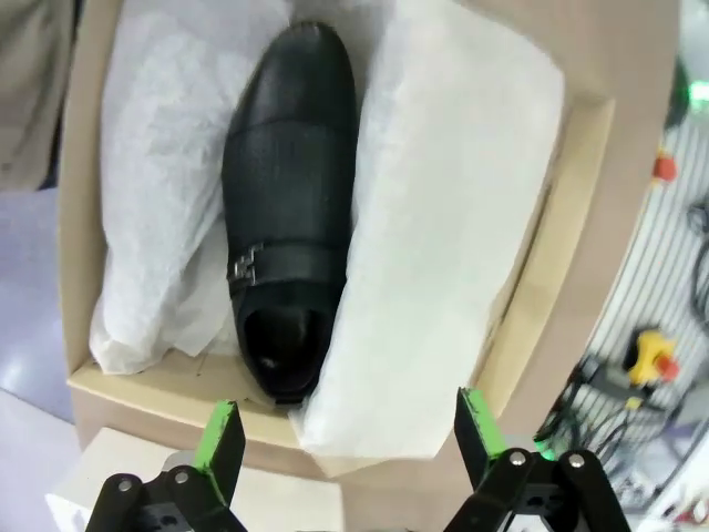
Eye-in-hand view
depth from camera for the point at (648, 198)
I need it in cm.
49.7cm.
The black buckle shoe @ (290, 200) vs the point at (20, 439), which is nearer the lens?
The black buckle shoe @ (290, 200).
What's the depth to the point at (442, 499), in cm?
50.0cm.
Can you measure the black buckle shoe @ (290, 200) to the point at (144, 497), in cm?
19.7cm.
